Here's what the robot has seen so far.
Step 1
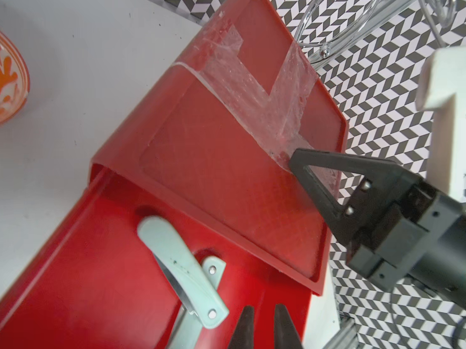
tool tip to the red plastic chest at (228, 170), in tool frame Left by 1.4 centimeters / up by 3.3 centimeters / forward by 7.0 centimeters.
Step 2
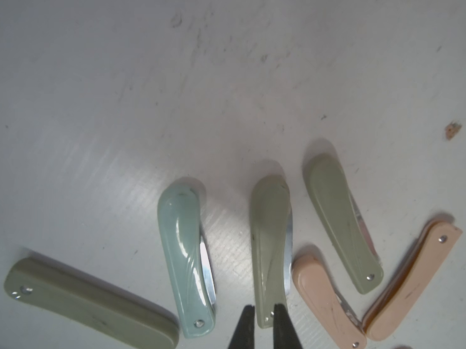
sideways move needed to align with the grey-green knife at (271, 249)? Right by 1.3 centimeters.
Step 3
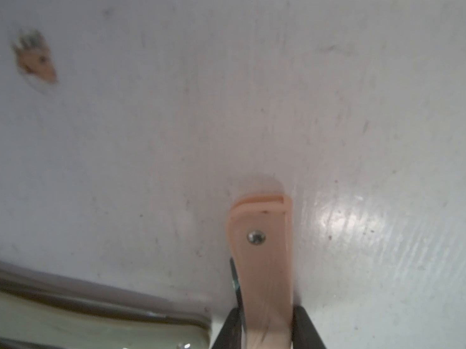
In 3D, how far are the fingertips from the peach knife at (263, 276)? Approx. 3.2 centimeters.
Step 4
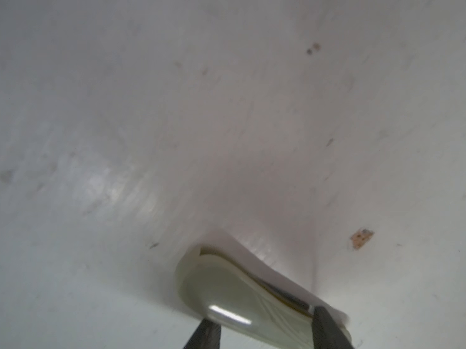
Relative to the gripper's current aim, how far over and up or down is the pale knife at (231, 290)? Left by 0.7 centimeters / up by 1.8 centimeters.
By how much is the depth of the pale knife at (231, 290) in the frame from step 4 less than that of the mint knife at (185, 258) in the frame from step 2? 4.5 centimeters.
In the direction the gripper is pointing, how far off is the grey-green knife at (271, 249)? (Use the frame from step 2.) Approx. 3.6 centimeters.
